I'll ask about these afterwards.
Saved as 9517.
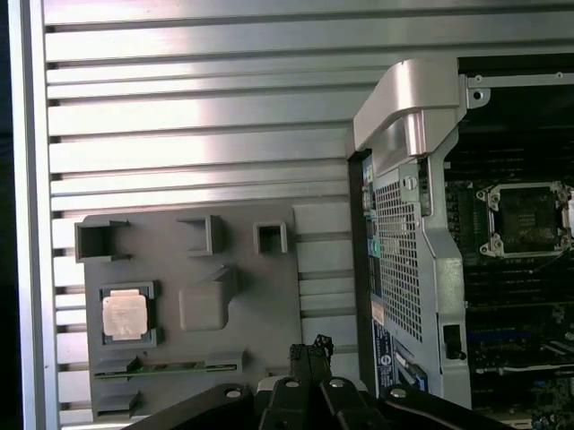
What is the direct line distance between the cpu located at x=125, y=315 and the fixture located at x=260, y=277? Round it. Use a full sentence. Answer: Between the cpu located at x=125, y=315 and the fixture located at x=260, y=277, the distance is 14 centimeters.
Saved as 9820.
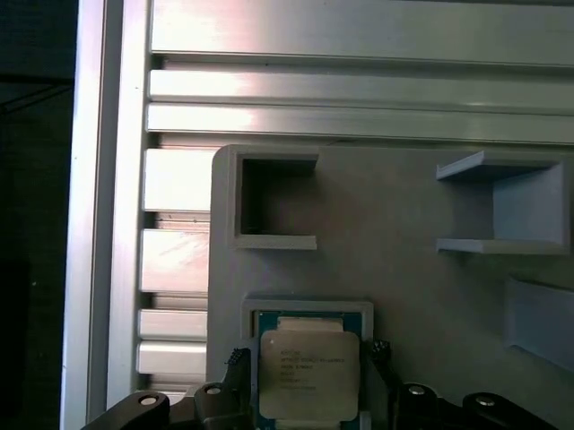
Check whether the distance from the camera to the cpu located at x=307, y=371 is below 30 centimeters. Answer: Yes.
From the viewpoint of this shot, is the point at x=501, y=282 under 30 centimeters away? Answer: Yes.
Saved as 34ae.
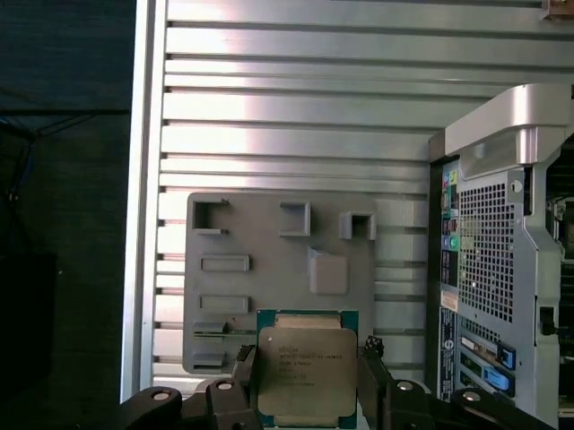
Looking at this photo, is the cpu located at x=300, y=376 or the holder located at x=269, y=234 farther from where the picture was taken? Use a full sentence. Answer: Of the two, the cpu located at x=300, y=376 and the holder located at x=269, y=234, the farther is the holder.
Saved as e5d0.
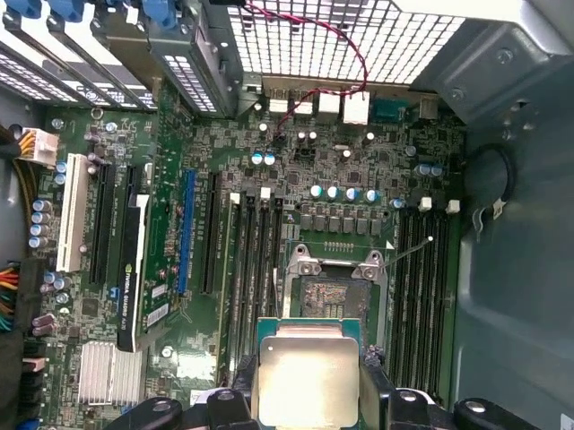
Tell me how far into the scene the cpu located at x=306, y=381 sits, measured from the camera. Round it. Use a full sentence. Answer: From the viewpoint of this photo, the cpu located at x=306, y=381 is 15 centimeters away.
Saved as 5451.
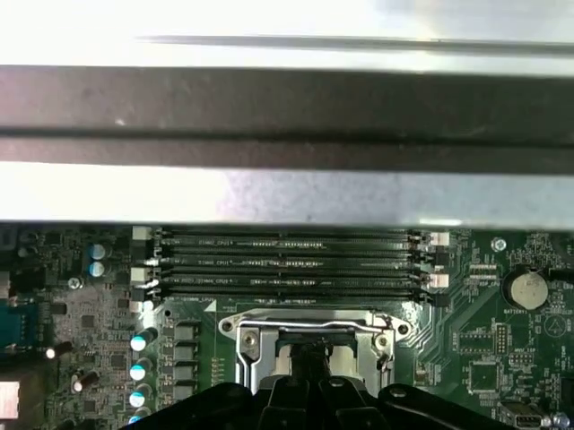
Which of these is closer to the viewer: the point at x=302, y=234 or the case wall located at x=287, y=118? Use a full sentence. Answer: Between the point at x=302, y=234 and the case wall located at x=287, y=118, the lens is nearest to the case wall located at x=287, y=118.
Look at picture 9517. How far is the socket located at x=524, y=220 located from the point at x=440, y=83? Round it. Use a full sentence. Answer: The socket located at x=524, y=220 and the point at x=440, y=83 are 23 centimeters apart.
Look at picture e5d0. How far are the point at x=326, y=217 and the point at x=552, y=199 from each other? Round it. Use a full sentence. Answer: From the point at x=326, y=217 to the point at x=552, y=199 it is 14 centimeters.
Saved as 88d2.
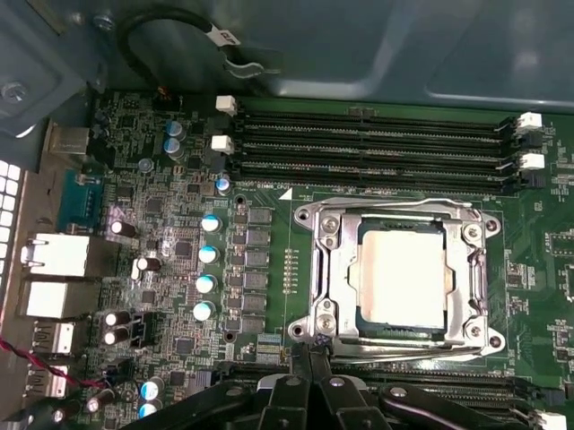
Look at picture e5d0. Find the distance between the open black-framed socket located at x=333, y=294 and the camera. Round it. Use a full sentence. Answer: The z-distance from the camera to the open black-framed socket located at x=333, y=294 is 26 centimeters.
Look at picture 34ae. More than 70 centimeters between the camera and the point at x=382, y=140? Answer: No.
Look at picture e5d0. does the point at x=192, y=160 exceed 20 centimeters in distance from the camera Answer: Yes.
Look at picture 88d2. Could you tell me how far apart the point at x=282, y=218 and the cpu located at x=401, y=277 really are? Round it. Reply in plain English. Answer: Straight-line distance, the point at x=282, y=218 to the cpu located at x=401, y=277: 6 centimeters.
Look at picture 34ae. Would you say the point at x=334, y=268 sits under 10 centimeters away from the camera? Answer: No.
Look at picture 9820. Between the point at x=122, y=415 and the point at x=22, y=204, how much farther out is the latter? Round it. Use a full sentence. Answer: The difference in camera distance, the point at x=22, y=204 minus the point at x=122, y=415, is 93 centimeters.
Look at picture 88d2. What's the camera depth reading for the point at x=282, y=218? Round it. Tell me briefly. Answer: The point at x=282, y=218 sits 18 centimeters from the camera.
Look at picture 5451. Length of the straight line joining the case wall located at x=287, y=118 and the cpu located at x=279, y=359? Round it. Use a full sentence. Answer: The case wall located at x=287, y=118 and the cpu located at x=279, y=359 are 16 centimeters apart.
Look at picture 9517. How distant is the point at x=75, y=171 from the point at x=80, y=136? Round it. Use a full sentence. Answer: Taking depth into account, the point at x=80, y=136 and the point at x=75, y=171 are 4 centimeters apart.
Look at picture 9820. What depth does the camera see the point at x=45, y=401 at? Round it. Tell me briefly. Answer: The scene depth at the point at x=45, y=401 is 100 centimeters.
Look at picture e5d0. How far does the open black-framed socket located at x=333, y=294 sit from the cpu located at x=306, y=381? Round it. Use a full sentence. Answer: The actual distance between the cpu located at x=306, y=381 and the open black-framed socket located at x=333, y=294 is close to 12 centimeters.
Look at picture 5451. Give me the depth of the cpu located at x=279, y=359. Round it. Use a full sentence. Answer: Looking through the camera, the cpu located at x=279, y=359 is about 18 centimeters away.
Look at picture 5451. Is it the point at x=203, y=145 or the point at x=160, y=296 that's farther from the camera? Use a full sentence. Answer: Depth comparison of the point at x=203, y=145 and the point at x=160, y=296: the farther is the point at x=160, y=296.
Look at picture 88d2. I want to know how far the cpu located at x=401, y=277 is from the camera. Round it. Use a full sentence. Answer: The camera sees the cpu located at x=401, y=277 at a depth of 17 centimeters.
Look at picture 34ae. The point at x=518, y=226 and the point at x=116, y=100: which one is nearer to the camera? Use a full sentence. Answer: Comparing the point at x=518, y=226 with the point at x=116, y=100, the nearer to the camera is the point at x=518, y=226.
